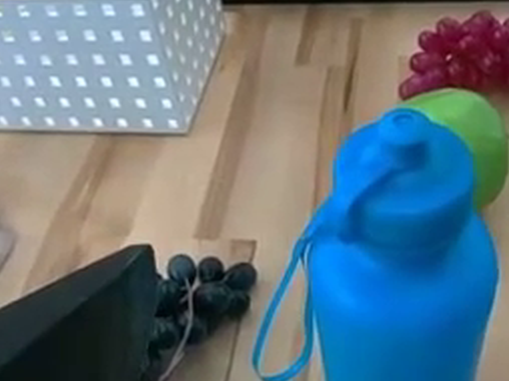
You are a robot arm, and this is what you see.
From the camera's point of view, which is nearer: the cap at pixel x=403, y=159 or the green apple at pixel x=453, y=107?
the cap
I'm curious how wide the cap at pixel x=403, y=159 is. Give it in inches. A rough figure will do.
2 inches
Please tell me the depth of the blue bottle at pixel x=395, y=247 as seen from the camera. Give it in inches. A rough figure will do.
8 inches
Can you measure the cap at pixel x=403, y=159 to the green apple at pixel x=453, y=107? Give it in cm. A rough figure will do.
19 centimetres
